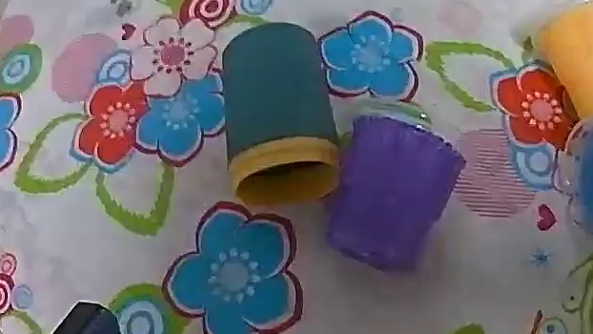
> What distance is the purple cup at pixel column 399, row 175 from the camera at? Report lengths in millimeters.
~313 mm
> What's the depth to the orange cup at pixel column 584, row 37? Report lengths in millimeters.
~358 mm
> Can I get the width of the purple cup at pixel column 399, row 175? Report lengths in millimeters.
~60 mm
